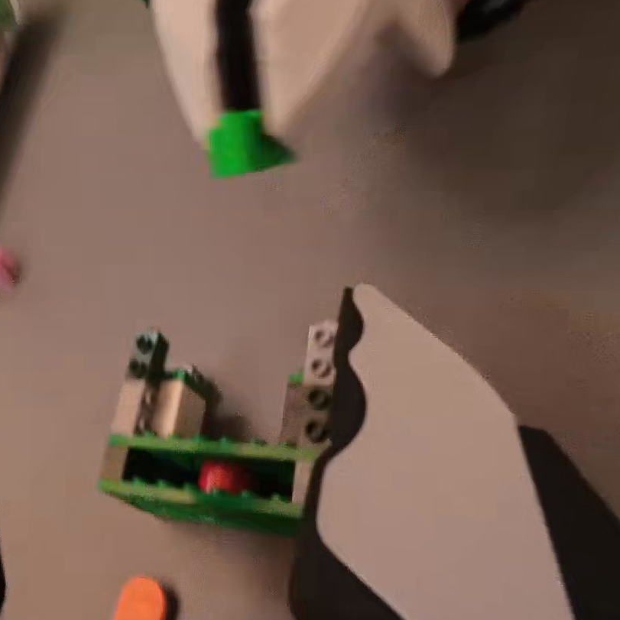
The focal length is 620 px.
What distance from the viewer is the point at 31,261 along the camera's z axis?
27.6cm

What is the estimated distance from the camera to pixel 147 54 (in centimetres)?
33.4

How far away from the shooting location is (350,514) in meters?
0.078

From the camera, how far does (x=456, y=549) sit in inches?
3.03

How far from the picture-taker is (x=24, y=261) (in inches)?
10.97

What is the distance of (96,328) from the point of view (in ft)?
0.781

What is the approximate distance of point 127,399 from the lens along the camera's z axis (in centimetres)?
17.2

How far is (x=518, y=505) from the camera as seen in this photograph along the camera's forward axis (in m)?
0.085

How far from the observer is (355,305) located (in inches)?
4.86
